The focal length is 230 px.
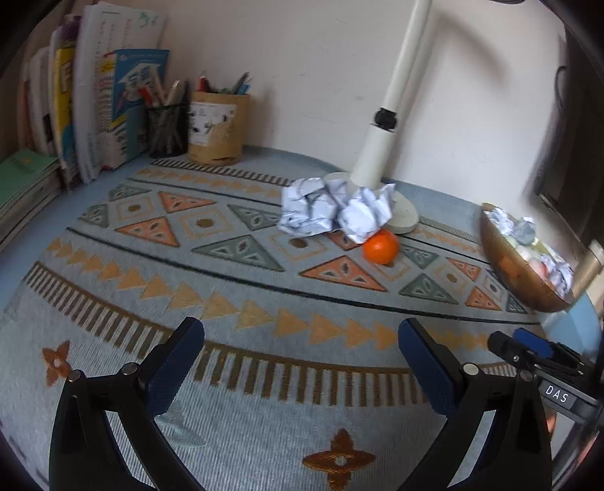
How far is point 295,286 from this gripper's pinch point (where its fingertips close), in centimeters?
6.3

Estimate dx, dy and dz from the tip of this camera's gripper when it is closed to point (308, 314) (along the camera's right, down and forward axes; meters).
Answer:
(0.008, 0.013, 0.044)

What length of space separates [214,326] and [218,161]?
11.02 inches

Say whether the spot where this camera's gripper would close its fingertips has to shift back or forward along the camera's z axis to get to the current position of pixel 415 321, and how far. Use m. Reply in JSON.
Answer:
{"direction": "back", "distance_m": 0.036}

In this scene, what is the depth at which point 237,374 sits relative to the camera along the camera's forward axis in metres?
0.127

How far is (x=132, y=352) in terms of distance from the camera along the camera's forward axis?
0.114m

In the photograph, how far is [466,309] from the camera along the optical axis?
213 mm

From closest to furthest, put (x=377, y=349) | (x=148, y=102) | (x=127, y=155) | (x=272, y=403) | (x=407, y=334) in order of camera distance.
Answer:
(x=407, y=334), (x=272, y=403), (x=377, y=349), (x=148, y=102), (x=127, y=155)

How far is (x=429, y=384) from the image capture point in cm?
6.8

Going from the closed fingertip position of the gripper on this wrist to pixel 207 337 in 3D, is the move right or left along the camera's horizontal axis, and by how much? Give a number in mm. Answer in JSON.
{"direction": "left", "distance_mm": 62}

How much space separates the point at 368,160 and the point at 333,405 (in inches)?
12.63

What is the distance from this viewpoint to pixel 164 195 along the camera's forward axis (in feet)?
0.837

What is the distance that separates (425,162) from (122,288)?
0.500 meters

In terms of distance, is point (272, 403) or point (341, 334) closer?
point (272, 403)

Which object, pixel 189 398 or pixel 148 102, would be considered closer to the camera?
pixel 189 398

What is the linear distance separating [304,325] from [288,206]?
11.6cm

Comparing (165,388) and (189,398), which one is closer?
(165,388)

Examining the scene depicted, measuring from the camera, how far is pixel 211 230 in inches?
8.81

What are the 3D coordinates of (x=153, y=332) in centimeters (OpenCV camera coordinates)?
(-10.1, 5.5, 13.1)

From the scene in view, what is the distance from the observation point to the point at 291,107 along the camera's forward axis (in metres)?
0.351

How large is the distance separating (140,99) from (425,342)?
0.487 m

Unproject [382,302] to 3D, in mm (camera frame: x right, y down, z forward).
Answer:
(75, 46, 198)

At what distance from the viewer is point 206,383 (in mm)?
116

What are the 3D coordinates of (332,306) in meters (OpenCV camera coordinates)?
(0.027, 0.044, 0.185)

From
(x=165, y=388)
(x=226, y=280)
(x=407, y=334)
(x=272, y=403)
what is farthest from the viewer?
(x=226, y=280)

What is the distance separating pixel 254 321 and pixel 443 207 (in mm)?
443

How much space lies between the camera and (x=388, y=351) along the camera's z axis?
16.0cm
